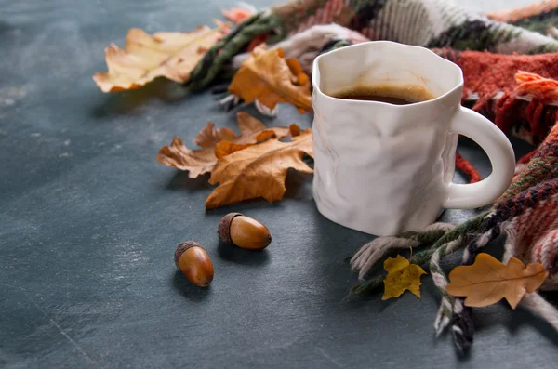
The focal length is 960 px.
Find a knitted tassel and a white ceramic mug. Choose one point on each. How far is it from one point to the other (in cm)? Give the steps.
Knitted tassel: at (393, 243), depth ≈ 52.0 cm
White ceramic mug: at (396, 141), depth ≈ 50.1 cm
Difference across the image ≈ 5.4 cm
Depth difference = 52.0 − 50.1 = 1.9 cm
Total distance = √(difference across the image² + depth difference²) = √(5.4² + 1.9²) = 5.7 cm
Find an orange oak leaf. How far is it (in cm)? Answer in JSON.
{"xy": [219, 143], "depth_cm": 60.1}
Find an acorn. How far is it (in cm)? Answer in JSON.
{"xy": [244, 231], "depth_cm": 52.9}
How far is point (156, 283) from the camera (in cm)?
51.5
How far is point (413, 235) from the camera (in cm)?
52.7
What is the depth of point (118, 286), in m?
0.514
